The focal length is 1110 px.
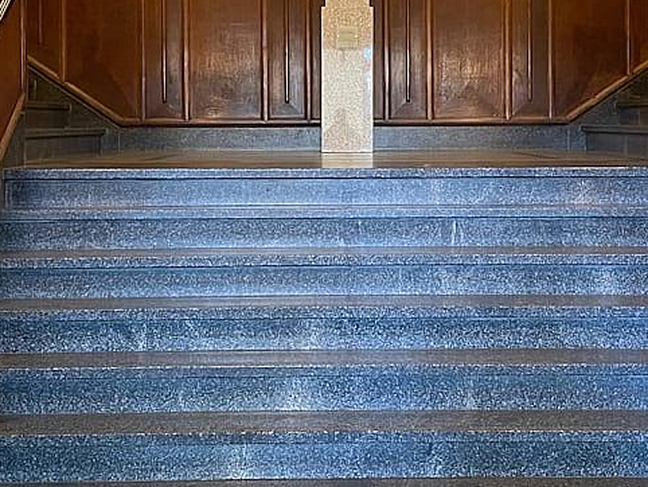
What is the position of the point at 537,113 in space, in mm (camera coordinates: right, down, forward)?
(1300, -791, 6711)

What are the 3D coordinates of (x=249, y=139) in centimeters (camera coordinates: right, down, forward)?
(-45, -62, 664)

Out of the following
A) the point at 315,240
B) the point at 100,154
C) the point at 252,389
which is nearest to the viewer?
the point at 252,389

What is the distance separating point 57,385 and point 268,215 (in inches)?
40.7

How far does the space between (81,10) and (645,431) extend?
451 centimetres

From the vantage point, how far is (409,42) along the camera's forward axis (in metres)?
6.69

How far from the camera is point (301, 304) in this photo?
369 centimetres

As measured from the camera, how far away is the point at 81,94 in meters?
6.40

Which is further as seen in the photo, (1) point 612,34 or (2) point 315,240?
(1) point 612,34

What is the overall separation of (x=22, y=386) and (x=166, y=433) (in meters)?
0.52

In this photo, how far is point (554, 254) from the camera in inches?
154

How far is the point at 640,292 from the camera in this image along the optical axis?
3.88m

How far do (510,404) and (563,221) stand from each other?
0.92 meters

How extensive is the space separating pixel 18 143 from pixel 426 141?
2.80m

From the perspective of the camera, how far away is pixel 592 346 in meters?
3.65

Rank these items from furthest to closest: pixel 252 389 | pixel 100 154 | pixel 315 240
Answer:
pixel 100 154
pixel 315 240
pixel 252 389

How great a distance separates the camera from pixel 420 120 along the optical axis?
22.0ft

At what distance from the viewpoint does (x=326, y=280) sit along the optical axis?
3876 mm

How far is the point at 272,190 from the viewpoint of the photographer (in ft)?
14.3

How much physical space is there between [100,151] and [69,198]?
191 centimetres

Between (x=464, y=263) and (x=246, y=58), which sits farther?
(x=246, y=58)

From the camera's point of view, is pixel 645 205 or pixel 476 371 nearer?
pixel 476 371

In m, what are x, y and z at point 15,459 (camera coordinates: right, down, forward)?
(-0.88, 0.61, 3.26)
